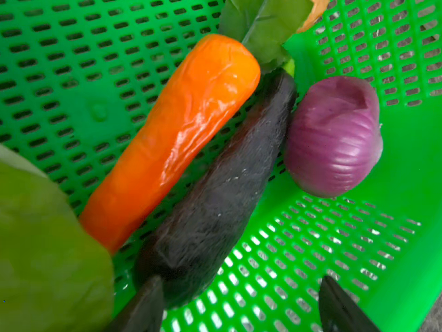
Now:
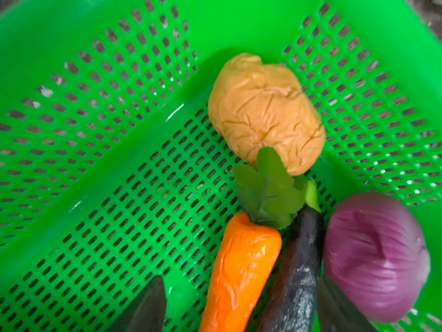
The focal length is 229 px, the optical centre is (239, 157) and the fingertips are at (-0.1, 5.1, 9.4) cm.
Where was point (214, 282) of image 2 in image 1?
[168, 88]
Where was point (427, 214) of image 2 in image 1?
[384, 115]
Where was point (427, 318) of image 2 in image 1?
[363, 203]
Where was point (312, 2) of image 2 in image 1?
out of view
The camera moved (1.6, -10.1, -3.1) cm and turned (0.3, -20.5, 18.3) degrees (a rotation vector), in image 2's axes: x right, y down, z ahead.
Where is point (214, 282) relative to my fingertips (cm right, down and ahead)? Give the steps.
Match in image 1: (168, 88)
Lens distortion: small
Without the rotation = (168, 88) rotated by (-0.3, 20.5, -18.3) degrees = (234, 105)
Shift in y = 105 - 282 = -177 px
Pixels from centre = 105 - 157 = -52 px
Depth = (focal length · move down - pixels from centre · move ahead) / shift = (229 · (-10.1) - (-52) · (-3.1)) / (-177) = (-2312.9 - 161.2) / (-177) = -2474.1 / (-177) = 14.0 cm
Right of the camera ≈ -1.6 cm
Down from the camera ≈ 7.1 cm
Offset = (right, down, depth) - fingertips = (-1.6, 7.1, 14.0) - (-0.1, 5.1, 9.4) = (-1.5, 2.0, 4.6) cm
Between the fingers? no
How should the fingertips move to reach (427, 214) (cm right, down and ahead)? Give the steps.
Match in image 1: (384, 115)
Lens distortion: small
Without the rotation = (384, 115) rotated by (-0.3, 20.5, -18.3) degrees = (505, 25)
Shift in y = 25 - 214 = -189 px
Pixels from centre = 25 - 157 = -132 px
Depth = (focal length · move down - pixels from centre · move ahead) / shift = (229 · (-10.1) - (-132) · (-3.1)) / (-189) = (-2312.9 - 409.2) / (-189) = -2722.1 / (-189) = 14.4 cm
Right of the camera ≈ 11.9 cm
Down from the camera ≈ 3.3 cm
Offset = (right, down, depth) - fingertips = (11.9, 3.3, 14.4) - (-0.1, 5.1, 9.4) = (12.0, -1.8, 5.0) cm
Between the fingers? no
